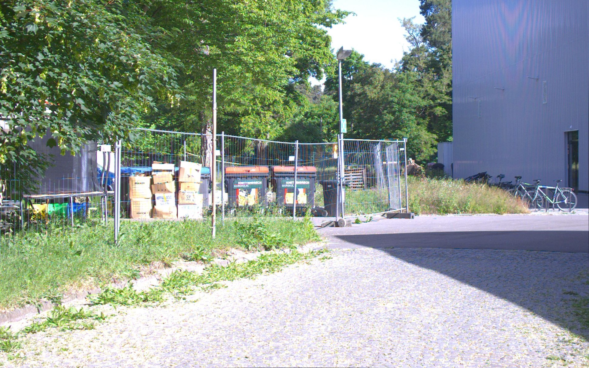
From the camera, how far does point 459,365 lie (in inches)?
306

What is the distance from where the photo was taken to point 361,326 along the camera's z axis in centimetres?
953

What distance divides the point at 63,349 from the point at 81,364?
538mm

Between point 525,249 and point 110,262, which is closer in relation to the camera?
point 110,262

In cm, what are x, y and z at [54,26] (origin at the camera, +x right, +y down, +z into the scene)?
(-265, -170, 1171)

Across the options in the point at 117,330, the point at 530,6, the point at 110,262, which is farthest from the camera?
the point at 530,6

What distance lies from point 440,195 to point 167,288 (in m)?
19.3

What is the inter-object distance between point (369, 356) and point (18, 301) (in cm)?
405

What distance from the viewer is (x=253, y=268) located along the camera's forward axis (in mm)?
15346

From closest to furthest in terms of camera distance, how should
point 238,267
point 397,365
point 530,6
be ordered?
point 397,365 → point 238,267 → point 530,6

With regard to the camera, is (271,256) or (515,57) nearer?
(271,256)

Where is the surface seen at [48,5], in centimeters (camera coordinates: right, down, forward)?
(-270, -192, 1165)

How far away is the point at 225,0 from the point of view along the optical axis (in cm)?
2762

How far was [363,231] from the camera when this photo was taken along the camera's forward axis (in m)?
22.9

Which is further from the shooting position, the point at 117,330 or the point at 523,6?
the point at 523,6

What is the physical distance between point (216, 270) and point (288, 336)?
586 cm

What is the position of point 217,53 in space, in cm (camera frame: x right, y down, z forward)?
(-235, -393, 3289)

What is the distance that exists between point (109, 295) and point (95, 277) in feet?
3.31

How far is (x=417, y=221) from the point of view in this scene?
2570 centimetres

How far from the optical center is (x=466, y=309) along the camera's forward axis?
421 inches

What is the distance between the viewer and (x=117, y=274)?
1280cm

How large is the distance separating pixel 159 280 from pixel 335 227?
10670mm

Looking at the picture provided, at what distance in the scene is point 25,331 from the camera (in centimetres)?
975
